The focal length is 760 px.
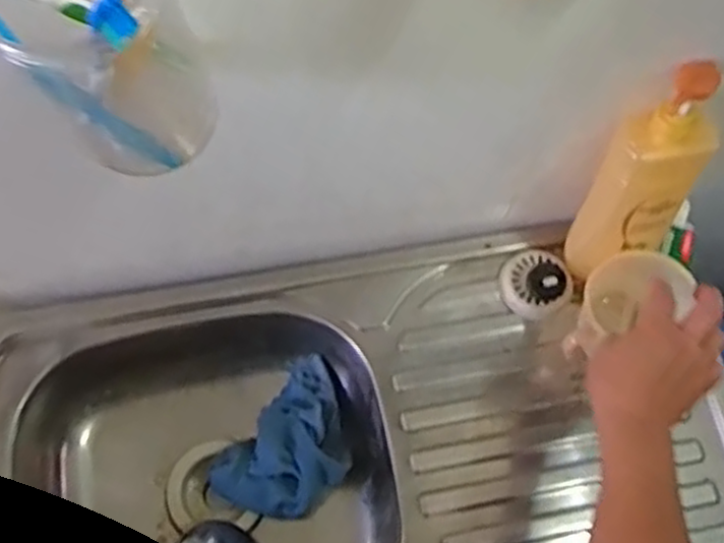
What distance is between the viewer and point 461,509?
0.70 m

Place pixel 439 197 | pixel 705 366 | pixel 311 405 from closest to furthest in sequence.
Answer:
pixel 705 366 < pixel 439 197 < pixel 311 405

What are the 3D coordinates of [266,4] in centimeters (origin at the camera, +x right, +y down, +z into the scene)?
(-5.6, -15.8, 44.9)

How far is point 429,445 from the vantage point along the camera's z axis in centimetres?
71.8

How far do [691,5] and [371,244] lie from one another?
383 mm

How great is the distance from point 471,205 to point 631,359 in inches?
9.54

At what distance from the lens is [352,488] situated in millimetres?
795

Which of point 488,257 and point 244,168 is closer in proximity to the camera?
point 244,168

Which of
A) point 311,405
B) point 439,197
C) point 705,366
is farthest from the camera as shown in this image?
point 311,405

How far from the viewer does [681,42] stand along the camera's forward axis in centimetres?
54.3

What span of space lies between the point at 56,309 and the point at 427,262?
14.87 inches

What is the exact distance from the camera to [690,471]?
719 millimetres

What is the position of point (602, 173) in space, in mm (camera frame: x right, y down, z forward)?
(211, -86, 666)

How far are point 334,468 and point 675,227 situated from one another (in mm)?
421

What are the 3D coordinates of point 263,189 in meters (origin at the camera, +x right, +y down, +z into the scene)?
(-0.083, -0.069, 0.644)

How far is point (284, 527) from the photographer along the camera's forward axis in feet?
2.61

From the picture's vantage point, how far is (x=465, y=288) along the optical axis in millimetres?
781

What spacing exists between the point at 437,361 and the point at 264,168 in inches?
10.44

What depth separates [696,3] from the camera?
1.626 ft

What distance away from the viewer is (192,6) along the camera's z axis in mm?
435

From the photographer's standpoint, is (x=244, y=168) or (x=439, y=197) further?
(x=439, y=197)

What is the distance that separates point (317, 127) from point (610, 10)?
0.23 metres

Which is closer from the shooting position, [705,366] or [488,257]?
[705,366]
